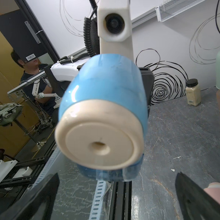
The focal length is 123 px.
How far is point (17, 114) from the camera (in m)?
2.223
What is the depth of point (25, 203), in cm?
6.5
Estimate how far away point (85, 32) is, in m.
0.214
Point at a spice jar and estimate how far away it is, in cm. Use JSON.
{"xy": [192, 92], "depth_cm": 51.5}
